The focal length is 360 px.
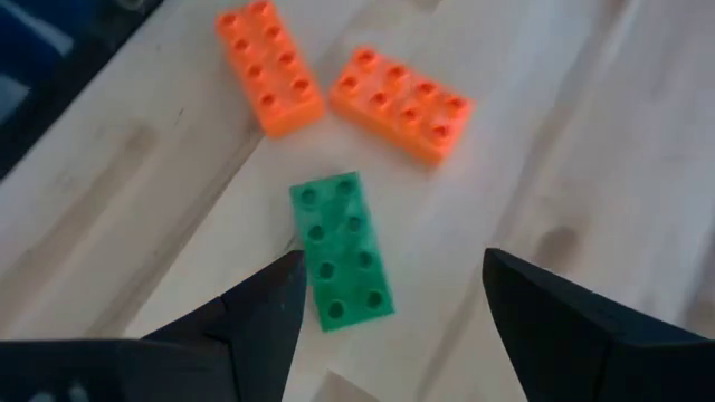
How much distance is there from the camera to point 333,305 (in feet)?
0.512

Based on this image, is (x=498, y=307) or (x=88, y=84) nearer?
(x=498, y=307)

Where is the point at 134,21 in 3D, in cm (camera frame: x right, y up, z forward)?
(-12.4, 9.8, 19.4)

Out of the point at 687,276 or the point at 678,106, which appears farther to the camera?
the point at 678,106

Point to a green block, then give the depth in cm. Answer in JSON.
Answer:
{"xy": [341, 251], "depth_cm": 16.1}

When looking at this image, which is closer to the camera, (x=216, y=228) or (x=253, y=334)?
(x=253, y=334)

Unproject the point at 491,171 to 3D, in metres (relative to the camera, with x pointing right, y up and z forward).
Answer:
(0.065, 0.016, 0.186)

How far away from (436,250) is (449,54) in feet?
0.359

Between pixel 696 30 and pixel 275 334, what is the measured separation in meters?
0.282

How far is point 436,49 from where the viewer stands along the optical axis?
0.201 metres

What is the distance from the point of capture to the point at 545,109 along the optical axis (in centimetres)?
19.5

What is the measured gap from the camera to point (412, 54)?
0.200m

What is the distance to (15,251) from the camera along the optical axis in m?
0.168

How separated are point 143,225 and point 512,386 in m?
0.188

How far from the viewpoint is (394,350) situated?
16.5 cm

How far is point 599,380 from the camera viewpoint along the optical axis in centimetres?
6.1

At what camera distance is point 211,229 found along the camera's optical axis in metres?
0.174

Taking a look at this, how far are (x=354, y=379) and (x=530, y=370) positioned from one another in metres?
0.099
